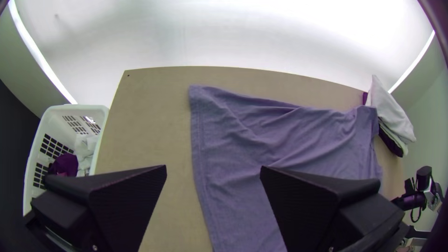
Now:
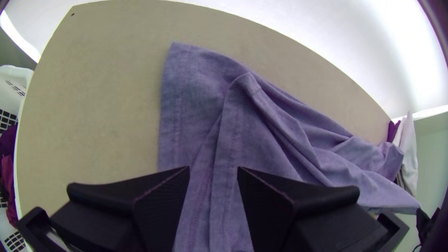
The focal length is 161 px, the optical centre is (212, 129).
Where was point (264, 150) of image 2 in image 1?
[236, 119]
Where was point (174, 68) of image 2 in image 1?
[193, 96]
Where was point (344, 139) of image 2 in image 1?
[292, 109]
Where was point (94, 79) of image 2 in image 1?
[157, 105]
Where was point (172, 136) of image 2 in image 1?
[197, 121]
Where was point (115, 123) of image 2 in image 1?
[171, 120]
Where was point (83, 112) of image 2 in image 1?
[154, 118]
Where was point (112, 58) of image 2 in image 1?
[163, 96]
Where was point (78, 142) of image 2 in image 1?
[152, 131]
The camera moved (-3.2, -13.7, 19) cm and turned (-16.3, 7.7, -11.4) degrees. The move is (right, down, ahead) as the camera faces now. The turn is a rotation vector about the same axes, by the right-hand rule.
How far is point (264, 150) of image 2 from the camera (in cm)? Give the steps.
Same point in image 1: (236, 119)
Lens distortion: small
Without the rotation = (236, 119) rotated by (16.3, -7.7, 11.4) degrees = (221, 75)
Disparity in y = 75 − 150 = -75 px
Pixels from centre = 75 − 129 = -54 px
Depth = (focal length × move down − pixels from centre × move ahead) ÷ disparity = (161 × (-13.7) − (-54) × 19) ÷ (-75) = (-2205.7 − (-1026)) ÷ (-75) = -1179.7 ÷ (-75) = 15.7 cm
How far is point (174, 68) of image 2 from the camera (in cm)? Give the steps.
Same point in image 1: (193, 96)
Lens distortion: small
Without the rotation = (193, 96) rotated by (16.3, -7.7, 11.4) degrees = (180, 36)
Disparity in y = 36 − 68 = -32 px
Pixels from centre = 36 − 129 = -93 px
Depth = (focal length × move down − pixels from centre × move ahead) ÷ disparity = (161 × (-13.7) − (-93) × 19) ÷ (-32) = (-2205.7 − (-1767)) ÷ (-32) = -438.7 ÷ (-32) = 13.7 cm
